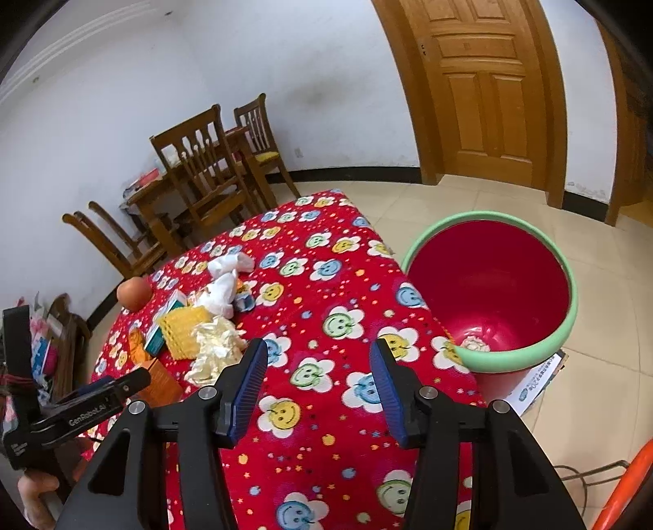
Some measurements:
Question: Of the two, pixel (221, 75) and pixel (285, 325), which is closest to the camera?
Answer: pixel (285, 325)

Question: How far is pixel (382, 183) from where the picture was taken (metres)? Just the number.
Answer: 1.74

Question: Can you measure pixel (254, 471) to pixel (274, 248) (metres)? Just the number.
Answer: 0.30

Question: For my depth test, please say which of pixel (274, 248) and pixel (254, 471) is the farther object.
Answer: pixel (274, 248)

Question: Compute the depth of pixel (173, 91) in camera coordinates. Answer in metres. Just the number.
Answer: 1.75

